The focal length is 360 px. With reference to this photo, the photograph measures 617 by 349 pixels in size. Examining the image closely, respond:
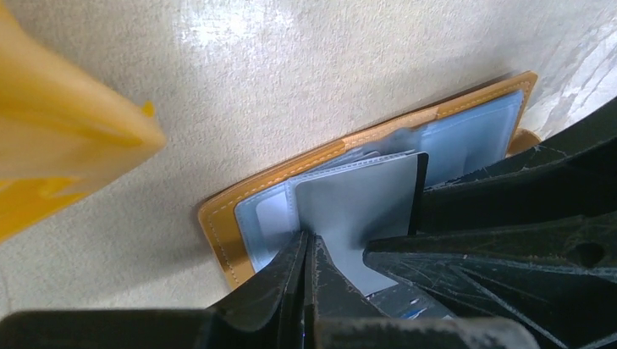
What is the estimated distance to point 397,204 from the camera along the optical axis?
0.517 feet

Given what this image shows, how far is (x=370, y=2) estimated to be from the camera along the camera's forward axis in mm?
108

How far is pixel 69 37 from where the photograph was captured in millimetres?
78

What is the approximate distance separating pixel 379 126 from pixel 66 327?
0.122 meters

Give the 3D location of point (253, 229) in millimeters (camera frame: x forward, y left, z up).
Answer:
(134, 20, -20)

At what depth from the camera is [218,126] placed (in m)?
0.108

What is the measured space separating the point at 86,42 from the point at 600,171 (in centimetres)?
15.8

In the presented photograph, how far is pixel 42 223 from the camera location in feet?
0.322

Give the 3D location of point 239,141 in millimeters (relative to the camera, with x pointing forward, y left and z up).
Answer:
(115, 21, 10)

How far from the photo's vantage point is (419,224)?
0.166 m

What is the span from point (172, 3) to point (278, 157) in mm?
58

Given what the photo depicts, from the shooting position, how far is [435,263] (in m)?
0.136

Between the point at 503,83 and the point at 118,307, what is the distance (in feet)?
0.589

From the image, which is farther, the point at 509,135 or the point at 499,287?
the point at 509,135

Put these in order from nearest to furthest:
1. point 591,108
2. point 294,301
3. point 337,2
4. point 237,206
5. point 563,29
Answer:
point 294,301 → point 337,2 → point 237,206 → point 563,29 → point 591,108

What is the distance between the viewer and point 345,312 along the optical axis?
73 mm

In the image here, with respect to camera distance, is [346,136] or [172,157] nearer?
[172,157]

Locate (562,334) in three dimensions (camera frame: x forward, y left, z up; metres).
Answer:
(0.123, -0.091, -0.057)

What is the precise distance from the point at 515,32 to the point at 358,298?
0.137m

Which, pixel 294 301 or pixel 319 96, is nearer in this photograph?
pixel 294 301

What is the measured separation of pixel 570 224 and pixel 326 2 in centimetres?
10.0

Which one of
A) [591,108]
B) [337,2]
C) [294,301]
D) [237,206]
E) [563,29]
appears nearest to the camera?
[294,301]

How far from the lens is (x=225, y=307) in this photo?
7.6 centimetres
